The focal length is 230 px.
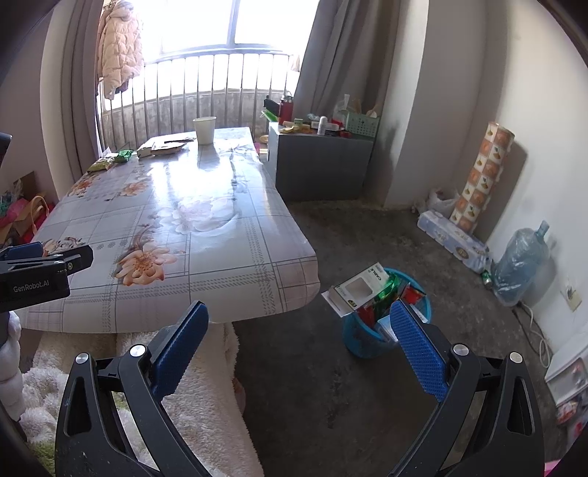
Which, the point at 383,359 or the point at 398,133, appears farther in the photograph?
the point at 398,133

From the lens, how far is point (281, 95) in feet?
6.521

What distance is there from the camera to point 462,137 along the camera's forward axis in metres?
1.147

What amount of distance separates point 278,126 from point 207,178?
93.4 centimetres

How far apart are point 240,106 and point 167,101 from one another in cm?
79.8

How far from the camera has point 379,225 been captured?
123.5 cm

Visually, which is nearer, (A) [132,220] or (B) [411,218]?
(A) [132,220]

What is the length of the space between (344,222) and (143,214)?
1037 mm

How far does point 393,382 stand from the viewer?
0.568 m

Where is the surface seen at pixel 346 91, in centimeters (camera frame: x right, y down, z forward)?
(29.5, -94.8, 118.0)

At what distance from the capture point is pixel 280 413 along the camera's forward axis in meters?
0.481

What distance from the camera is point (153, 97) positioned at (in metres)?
1.599

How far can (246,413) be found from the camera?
46.7 centimetres

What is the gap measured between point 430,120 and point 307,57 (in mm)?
817

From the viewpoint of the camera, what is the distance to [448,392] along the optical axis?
0.149ft

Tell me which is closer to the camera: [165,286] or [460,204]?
[165,286]

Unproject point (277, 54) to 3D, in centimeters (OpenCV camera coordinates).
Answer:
(-22.5, -188.0, 168.0)
